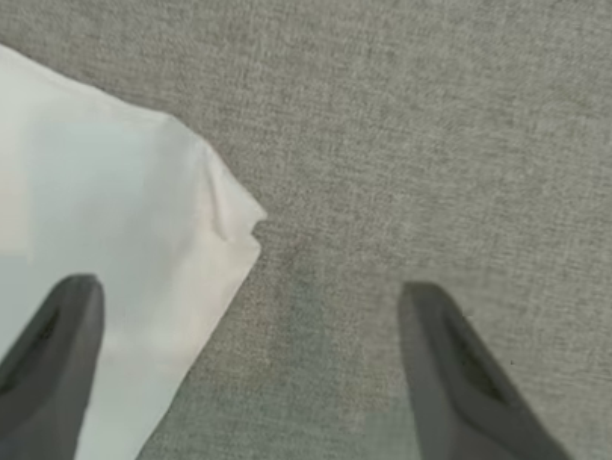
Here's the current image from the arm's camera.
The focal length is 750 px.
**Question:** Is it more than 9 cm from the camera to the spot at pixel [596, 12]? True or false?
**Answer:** true

